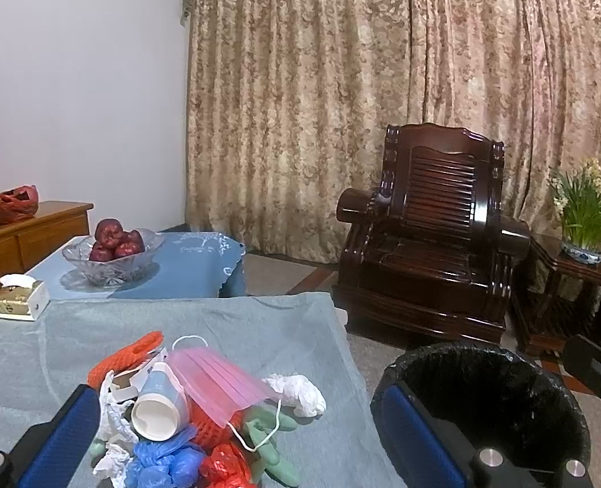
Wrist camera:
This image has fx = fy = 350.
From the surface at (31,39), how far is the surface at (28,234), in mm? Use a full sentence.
Taking depth into account, the surface at (31,39) and the surface at (28,234) are 1146 mm apart.
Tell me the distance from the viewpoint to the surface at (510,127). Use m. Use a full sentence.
Along the camera's viewing axis, the surface at (510,127) is 1.702 m out.
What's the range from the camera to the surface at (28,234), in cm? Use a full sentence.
The camera sees the surface at (28,234) at a depth of 113.1 cm.
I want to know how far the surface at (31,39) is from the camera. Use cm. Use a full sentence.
Seen from the camera, the surface at (31,39) lies at a depth of 122.1 cm.
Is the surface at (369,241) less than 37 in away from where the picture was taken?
No.
